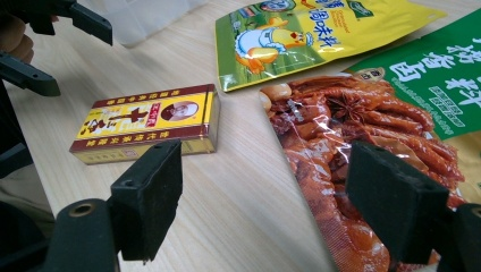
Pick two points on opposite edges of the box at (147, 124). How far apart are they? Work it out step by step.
Physical size ≈ 11.9 cm
Opposite edges: (80, 131), (218, 117)
Size in the image = √((218 − 80)² + (131 − 117)²) = 139 px
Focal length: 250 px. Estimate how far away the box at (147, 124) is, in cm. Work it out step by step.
Distance from the camera = focal length × physical size ÷ size in the image = 250 × 11.9 ÷ 139 = 21.4 cm
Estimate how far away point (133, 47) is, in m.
0.336
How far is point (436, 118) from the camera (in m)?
0.167
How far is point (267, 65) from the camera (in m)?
0.231
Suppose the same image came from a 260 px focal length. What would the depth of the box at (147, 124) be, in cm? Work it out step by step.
Distance from the camera = focal length × physical size ÷ size in the image = 260 × 11.9 ÷ 139 = 22.3 cm
